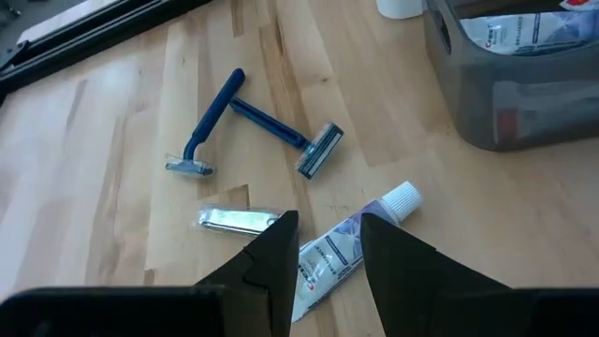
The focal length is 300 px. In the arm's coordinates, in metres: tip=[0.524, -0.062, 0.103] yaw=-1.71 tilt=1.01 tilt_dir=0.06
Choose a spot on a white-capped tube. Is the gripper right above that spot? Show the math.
White-capped tube: pixel (342, 252)
Going straight down, the gripper lands at: (362, 283)
Offset right in the image ≈ -0.007 m
Offset up in the image ≈ 0.013 m
Image right, in the arm's axes = (cos(yaw), sin(yaw)) = (cos(-1.71), sin(-1.71)) = (-0.139, -0.990)
Image up, in the arm's axes = (-sin(yaw), cos(yaw)) = (0.990, -0.139)
Move = offset right × image right + offset up × image up = -0.007 × (-0.139, -0.990) + 0.013 × (0.990, -0.139) = (0.014, 0.005) m
New position = tip + move = (0.524, -0.062) + (0.014, 0.005) = (0.538, -0.057) m
Distance to move = √(0.014² + 0.005²) = 0.015 m
Lined up (within 0.02 m)? 0.015 < 0.02, so yes
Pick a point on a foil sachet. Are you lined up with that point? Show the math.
Foil sachet: pixel (238, 220)
Going straight down, the gripper lands at: (362, 283)
Offset right in the image ≈ -0.075 m
Offset up in the image ≈ 0.044 m
Image right, in the arm's axes = (cos(yaw), sin(yaw)) = (cos(-1.71), sin(-1.71)) = (-0.139, -0.990)
Image up, in the arm's axes = (-sin(yaw), cos(yaw)) = (0.990, -0.139)
Move = offset right × image right + offset up × image up = -0.075 × (-0.139, -0.990) + 0.044 × (0.990, -0.139) = (0.054, 0.068) m
New position = tip + move = (0.524, -0.062) + (0.054, 0.068) = (0.578, 0.006) m
Distance to move = √(0.054² + 0.068²) = 0.087 m
Lined up (within 0.02 m)? 0.087 ≥ 0.02, so no
